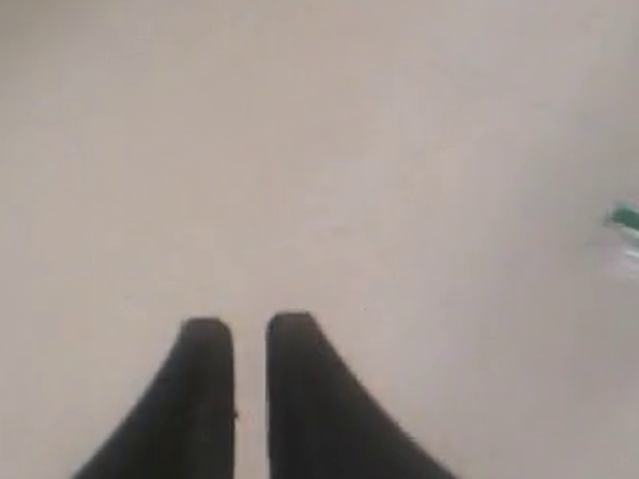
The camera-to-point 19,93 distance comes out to 39 cm.
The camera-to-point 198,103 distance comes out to 37 cm.
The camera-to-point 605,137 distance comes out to 33 cm.
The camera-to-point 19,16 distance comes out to 40 cm.
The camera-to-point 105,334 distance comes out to 36 cm.
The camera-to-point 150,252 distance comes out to 36 cm.
